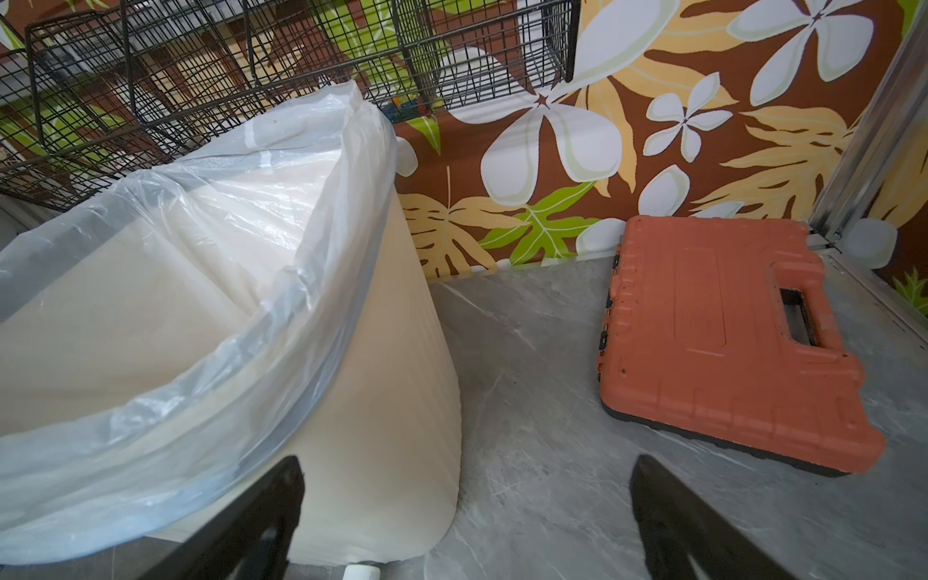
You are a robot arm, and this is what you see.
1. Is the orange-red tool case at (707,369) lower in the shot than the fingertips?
No.
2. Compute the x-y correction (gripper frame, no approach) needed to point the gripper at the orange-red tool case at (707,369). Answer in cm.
22.0 cm to the right / 10.4 cm down.
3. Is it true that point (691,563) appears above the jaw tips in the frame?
No.
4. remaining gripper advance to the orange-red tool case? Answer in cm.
17.2 cm.
